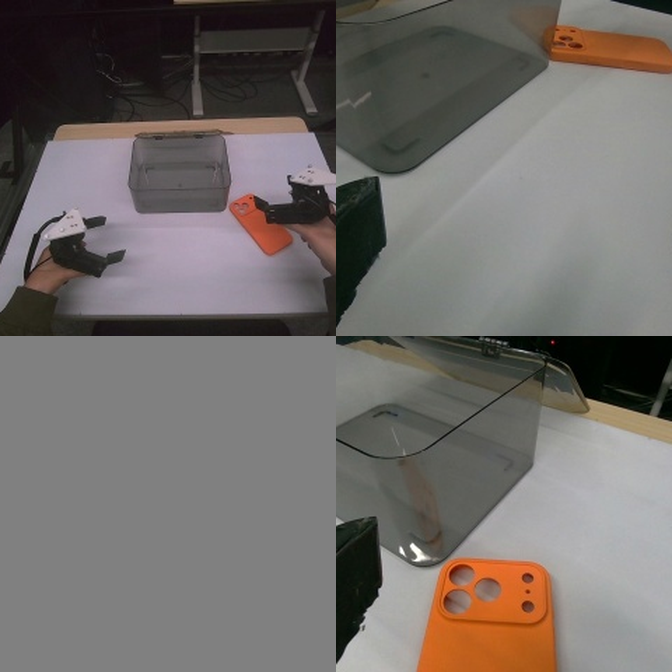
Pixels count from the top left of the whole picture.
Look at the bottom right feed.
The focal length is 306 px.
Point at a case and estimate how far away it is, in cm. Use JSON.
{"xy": [493, 615], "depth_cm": 17.9}
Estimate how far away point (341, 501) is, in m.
0.22
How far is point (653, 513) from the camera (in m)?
0.26
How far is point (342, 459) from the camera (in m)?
0.17
